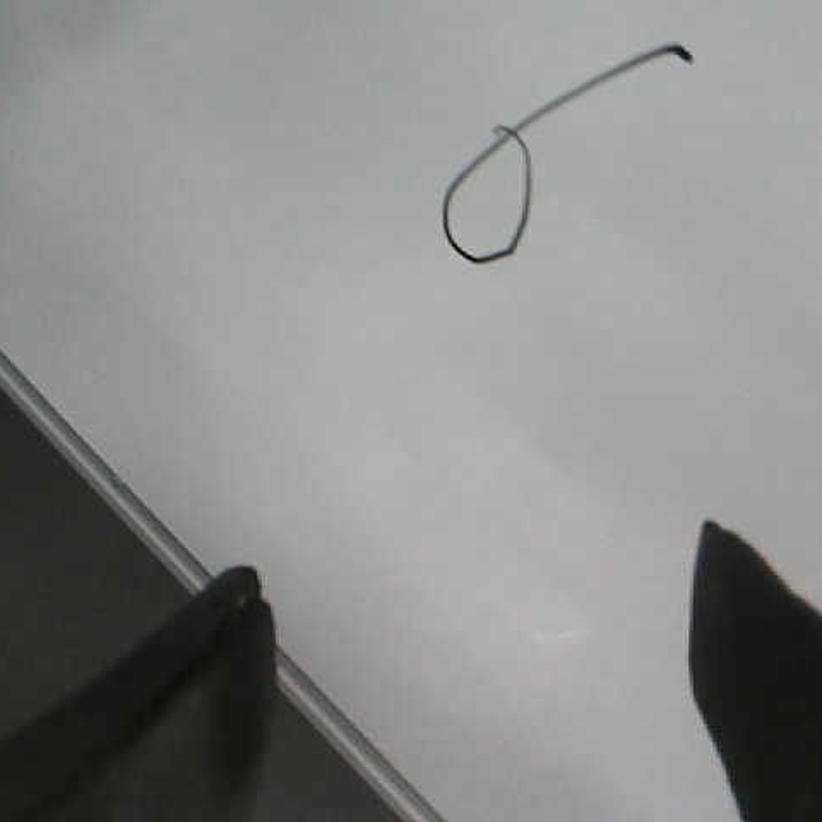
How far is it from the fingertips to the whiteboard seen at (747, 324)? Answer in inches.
9 inches
